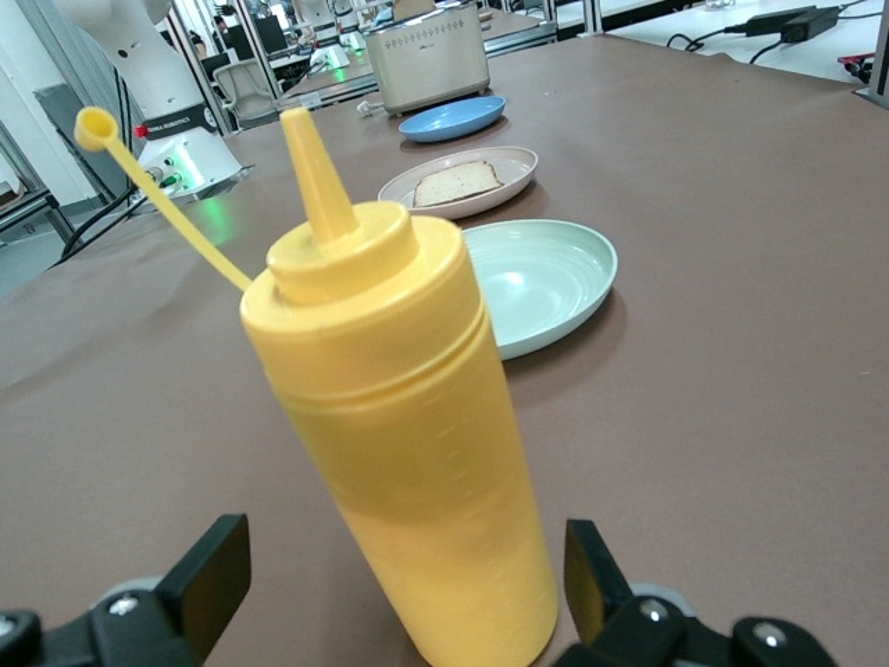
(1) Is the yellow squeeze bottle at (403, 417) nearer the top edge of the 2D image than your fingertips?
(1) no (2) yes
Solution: (2)
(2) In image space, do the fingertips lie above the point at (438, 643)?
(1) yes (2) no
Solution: (1)
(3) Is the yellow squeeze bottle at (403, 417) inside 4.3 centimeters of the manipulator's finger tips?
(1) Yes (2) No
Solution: (2)
